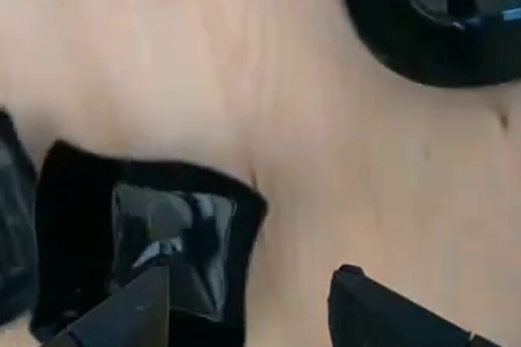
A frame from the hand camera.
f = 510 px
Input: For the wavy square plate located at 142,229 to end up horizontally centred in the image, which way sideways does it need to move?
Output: right
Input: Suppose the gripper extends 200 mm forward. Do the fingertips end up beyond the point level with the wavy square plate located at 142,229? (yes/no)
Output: yes
